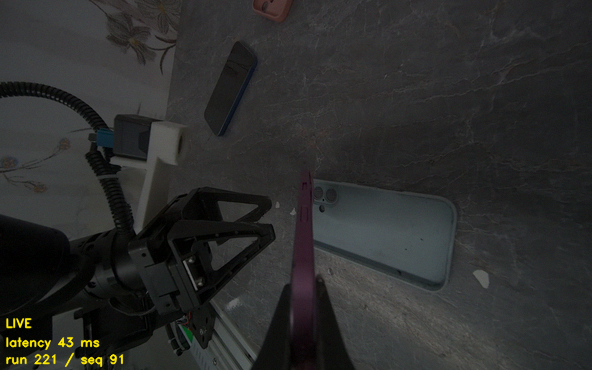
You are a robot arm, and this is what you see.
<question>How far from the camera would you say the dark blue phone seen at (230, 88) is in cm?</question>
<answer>36.1</answer>
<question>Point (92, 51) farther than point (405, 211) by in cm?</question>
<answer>27.3</answer>
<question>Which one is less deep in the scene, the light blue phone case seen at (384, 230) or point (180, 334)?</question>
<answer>light blue phone case seen at (384, 230)</answer>
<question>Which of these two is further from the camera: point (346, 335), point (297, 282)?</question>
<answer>point (346, 335)</answer>
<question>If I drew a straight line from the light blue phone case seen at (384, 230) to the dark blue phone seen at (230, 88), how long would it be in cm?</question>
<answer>32.2</answer>
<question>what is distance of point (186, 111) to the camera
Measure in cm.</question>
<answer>48.5</answer>
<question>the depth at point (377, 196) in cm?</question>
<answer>20.8</answer>
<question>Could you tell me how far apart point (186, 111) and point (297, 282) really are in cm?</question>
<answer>52.2</answer>
